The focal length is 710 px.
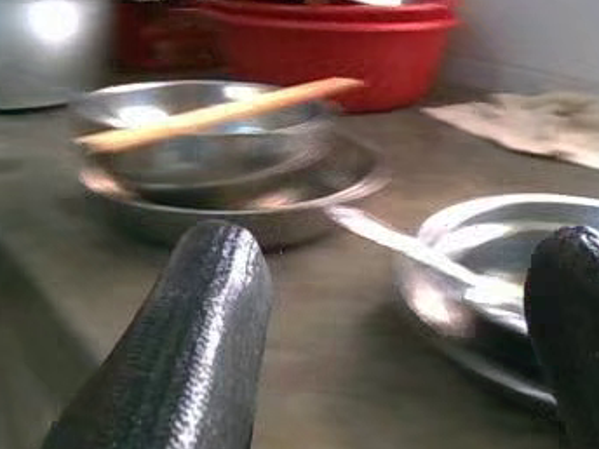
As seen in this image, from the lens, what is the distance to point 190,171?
36.7 cm

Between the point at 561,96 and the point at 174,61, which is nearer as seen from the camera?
the point at 561,96

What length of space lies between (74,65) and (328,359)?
0.473 metres

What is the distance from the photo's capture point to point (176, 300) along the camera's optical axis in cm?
7.6

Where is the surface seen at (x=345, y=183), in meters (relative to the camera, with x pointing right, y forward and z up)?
(0.029, 0.433, 0.026)

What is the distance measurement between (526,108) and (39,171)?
45.6 centimetres

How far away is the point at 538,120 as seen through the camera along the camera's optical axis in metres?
0.652

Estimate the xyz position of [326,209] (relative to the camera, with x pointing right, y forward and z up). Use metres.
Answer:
(0.015, 0.379, 0.008)

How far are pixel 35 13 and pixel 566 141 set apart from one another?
473 mm

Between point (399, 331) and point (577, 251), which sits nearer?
point (577, 251)

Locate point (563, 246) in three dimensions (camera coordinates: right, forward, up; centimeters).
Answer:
(3.5, 9.0, -0.3)

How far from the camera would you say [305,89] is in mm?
433

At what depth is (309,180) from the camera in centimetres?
40.9

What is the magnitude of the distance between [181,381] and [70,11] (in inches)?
24.82

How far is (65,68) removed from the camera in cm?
65.3

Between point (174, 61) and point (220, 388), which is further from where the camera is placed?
point (174, 61)

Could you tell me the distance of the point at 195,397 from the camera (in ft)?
0.208

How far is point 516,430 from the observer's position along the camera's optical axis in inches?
10.03

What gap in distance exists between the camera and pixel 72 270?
36.5 cm

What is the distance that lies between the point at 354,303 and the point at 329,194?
10.1 cm

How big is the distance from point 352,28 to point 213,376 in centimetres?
59.9

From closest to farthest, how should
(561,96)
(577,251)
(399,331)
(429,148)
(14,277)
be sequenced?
(577,251) < (399,331) < (14,277) < (429,148) < (561,96)

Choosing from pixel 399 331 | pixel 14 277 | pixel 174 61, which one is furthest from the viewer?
pixel 174 61
